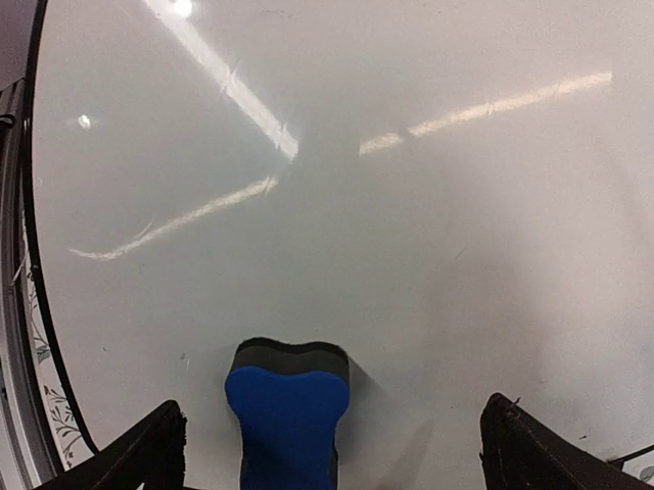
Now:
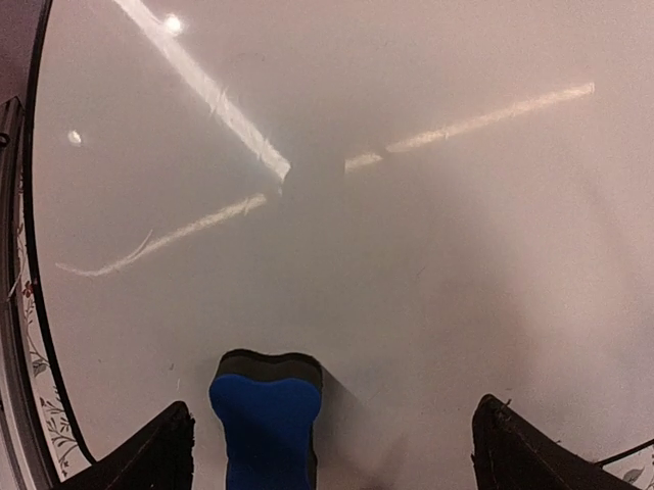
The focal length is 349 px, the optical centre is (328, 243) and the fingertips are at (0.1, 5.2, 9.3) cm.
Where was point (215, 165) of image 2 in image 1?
[225, 145]
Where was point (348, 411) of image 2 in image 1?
[373, 404]
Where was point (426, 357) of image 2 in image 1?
[454, 347]
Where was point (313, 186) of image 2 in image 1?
[331, 167]
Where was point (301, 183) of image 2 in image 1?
[315, 166]
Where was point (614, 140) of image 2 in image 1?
[636, 127]
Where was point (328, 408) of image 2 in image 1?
[354, 402]
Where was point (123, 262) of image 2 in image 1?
[130, 245]
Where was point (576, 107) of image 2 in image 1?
[596, 93]
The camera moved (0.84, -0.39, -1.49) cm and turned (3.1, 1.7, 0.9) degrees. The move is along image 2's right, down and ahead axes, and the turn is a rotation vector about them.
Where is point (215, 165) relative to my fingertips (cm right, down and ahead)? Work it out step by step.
Match in image 1: (225, 145)
Lens distortion: too large to triangulate
Depth by eye ≈ 10.9 cm
Right of the camera ≈ -3.8 cm
Down from the camera ≈ -2.6 cm
Offset = (right, down, depth) − fingertips = (-3.8, -2.6, 10.9) − (0.1, 5.2, 9.3) = (-3.9, -7.8, 1.6) cm
Between the fingers? no
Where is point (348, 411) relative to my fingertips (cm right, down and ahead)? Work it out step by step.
Match in image 1: (373, 404)
Lens distortion: too large to triangulate
Depth by eye ≈ 13.1 cm
Right of the camera ≈ 0.8 cm
Down from the camera ≈ 6.9 cm
Offset = (right, down, depth) − fingertips = (0.8, 6.9, 13.1) − (0.1, 5.2, 9.3) = (0.7, 1.7, 3.8) cm
Between the fingers? no
